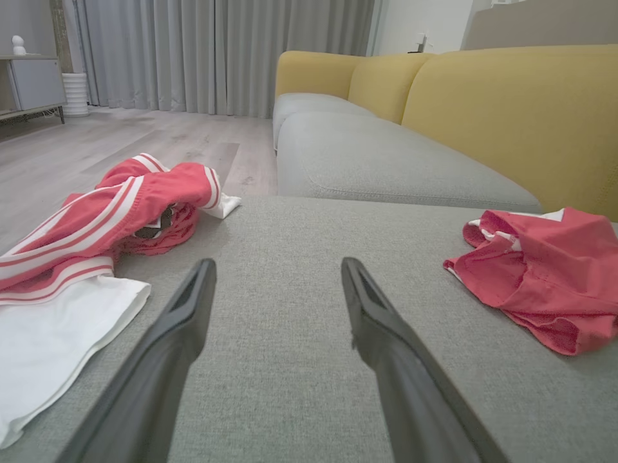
1. Which is more close to camera, the spot at pixel (602, 51) or the spot at pixel (76, 33)?
spot at pixel (602, 51)
2. How distant is the spot at pixel (205, 131) from the yellow backrest at (561, 121)? [m] Leave out the unit.
2.429
3. Are the camera and the spot at pixel (506, 146) separated by more than 0.4 metres?
yes
4. What distance is there between the spot at pixel (602, 51) and the spot at pixel (506, 146)? [m] Leave out the unit.
0.275
